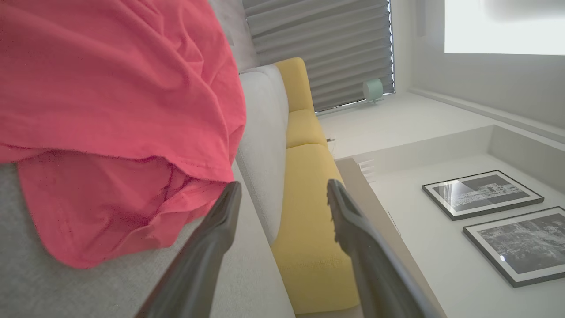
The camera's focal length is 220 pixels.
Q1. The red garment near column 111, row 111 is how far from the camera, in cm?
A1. Around 13.7 cm.

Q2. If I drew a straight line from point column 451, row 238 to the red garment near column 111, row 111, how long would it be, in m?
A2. Estimated: 1.716 m.

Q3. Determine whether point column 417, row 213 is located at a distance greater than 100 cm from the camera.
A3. Yes

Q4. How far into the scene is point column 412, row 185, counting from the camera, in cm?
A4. That's 184.4 cm.

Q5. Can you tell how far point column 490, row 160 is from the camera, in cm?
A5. 184.6 cm or so.

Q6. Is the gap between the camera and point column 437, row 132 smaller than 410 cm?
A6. Yes

